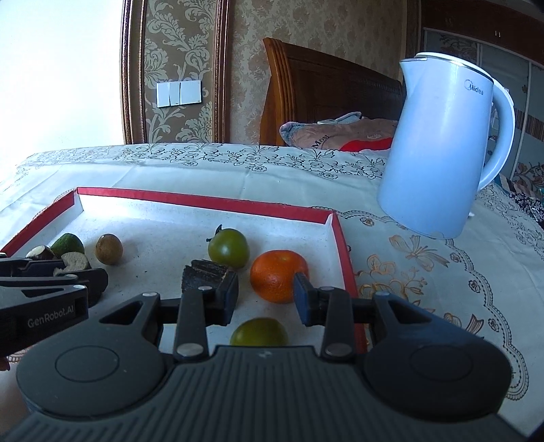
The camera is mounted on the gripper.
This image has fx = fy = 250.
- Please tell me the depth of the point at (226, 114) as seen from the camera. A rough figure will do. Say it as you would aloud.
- nine hundred ninety-four millimetres
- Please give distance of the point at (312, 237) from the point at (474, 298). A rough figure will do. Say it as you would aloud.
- one hundred eighty-nine millimetres
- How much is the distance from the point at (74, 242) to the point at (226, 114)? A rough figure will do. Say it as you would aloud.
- nine hundred twenty-one millimetres
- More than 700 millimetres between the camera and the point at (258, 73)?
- yes
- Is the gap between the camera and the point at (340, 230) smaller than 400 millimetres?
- yes
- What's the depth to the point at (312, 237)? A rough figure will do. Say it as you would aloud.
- two hundred fifty-two millimetres
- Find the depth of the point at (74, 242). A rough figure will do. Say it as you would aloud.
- one hundred eighty-seven millimetres
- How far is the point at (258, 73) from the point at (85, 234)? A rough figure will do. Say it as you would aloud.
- one thousand sixty-three millimetres
